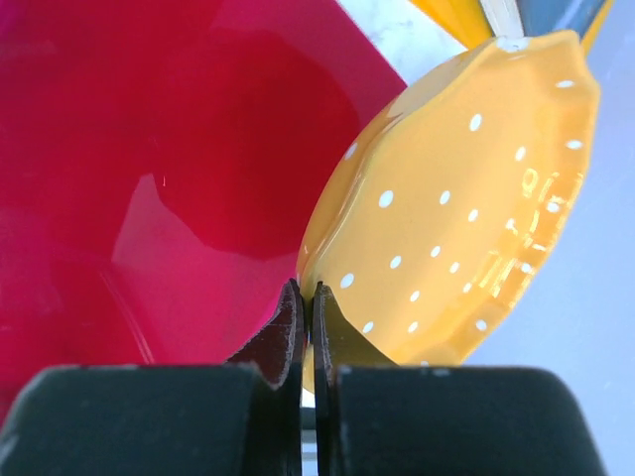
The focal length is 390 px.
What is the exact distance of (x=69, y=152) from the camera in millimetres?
178

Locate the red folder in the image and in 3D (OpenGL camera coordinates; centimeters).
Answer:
(149,149), at (-8.4, 4.5, -19.5)

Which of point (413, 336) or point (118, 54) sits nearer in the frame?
point (118, 54)

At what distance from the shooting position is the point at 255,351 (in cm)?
8.5

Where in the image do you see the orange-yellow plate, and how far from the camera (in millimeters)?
(456, 218), 202 millimeters

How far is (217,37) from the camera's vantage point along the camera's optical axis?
0.627ft

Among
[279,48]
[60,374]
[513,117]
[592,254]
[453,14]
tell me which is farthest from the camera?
[592,254]

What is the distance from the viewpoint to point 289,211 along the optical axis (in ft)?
0.838

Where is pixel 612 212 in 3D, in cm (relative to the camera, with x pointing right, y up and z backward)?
(26.6, 2.3, -34.3)

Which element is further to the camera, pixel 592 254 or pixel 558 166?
pixel 592 254

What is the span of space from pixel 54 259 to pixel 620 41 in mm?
518

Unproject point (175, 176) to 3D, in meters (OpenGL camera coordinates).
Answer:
(-0.075, 0.034, -0.207)

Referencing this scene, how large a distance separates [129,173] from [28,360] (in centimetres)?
11.5

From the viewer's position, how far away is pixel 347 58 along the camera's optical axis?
0.773 feet

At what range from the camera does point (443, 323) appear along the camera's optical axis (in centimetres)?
24.9

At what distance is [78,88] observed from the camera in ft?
0.558

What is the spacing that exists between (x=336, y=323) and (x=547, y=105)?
6.74 inches

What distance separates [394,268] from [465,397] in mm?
155

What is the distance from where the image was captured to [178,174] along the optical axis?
20.8cm
